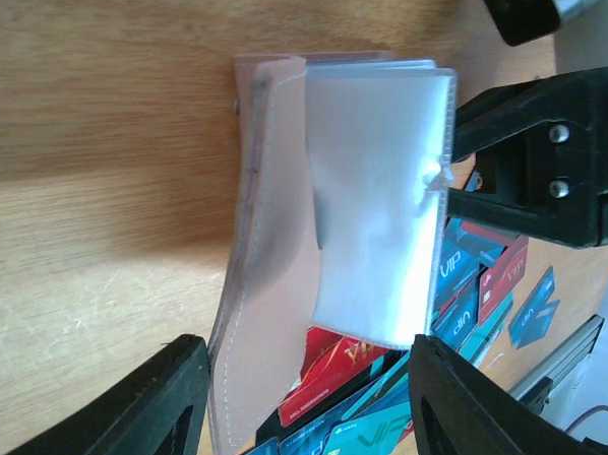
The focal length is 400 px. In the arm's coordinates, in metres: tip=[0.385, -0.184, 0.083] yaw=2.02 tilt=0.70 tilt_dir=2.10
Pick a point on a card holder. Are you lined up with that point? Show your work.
Card holder: pixel (332, 205)
Spot straight below the gripper: (261, 315)
Gap right in the image ≈ 0.038 m
Gap up in the image ≈ 0.019 m
Image right, in the arm's axes = (cos(yaw), sin(yaw)) = (cos(2.02), sin(2.02)) = (-0.434, 0.901)
Image up, in the arm's axes = (-sin(yaw), cos(yaw)) = (-0.901, -0.434)
Move = gap right × image right + gap up × image up = 0.038 × (-0.434, 0.901) + 0.019 × (-0.901, -0.434) = (-0.034, 0.026) m
Goal = tip + move = (0.385, -0.184) + (-0.034, 0.026) = (0.351, -0.158) m
Distance to move = √((-0.034)² + 0.026²) = 0.043 m
Lined up (within 0.02 m)? 0.043 ≥ 0.02, so no
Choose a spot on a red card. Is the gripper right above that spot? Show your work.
Red card: pixel (502, 278)
Spot straight below the gripper: (261, 315)
Gap right in the image ≈ 0.259 m
Gap up in the image ≈ -0.109 m, ignoring height (the point only appears above the landing spot because of the viewpoint)
Image right, in the arm's axes = (cos(yaw), sin(yaw)) = (cos(2.02), sin(2.02)) = (-0.434, 0.901)
Image up, in the arm's axes = (-sin(yaw), cos(yaw)) = (-0.901, -0.434)
Move = gap right × image right + gap up × image up = 0.259 × (-0.434, 0.901) + (-0.109) × (-0.901, -0.434) = (-0.014, 0.281) m
Goal = tip + move = (0.385, -0.184) + (-0.014, 0.281) = (0.371, 0.097) m
Distance to move = √((-0.014)² + 0.281²) = 0.281 m
Lined up (within 0.02 m)? 0.281 ≥ 0.02, so no
